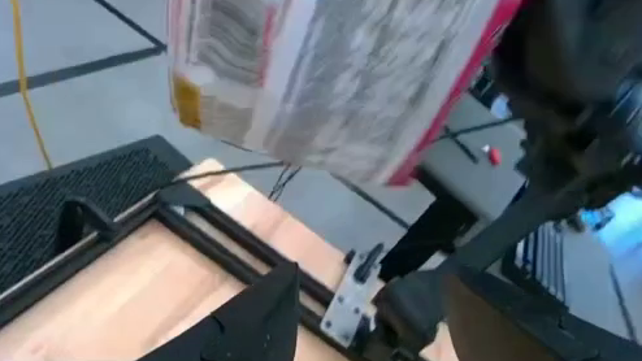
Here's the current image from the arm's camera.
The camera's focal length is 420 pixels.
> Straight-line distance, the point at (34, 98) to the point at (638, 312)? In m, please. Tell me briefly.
About 4.10 metres.
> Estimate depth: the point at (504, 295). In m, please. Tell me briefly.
Around 0.08 metres.
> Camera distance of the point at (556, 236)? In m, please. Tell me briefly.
Estimated at 0.99 metres.
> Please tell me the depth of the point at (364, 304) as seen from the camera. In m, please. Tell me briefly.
Around 0.64 metres.
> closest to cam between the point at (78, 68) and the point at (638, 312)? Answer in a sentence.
The point at (78, 68) is the nearer one.
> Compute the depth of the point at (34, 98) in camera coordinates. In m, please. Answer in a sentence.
That's 1.85 metres.
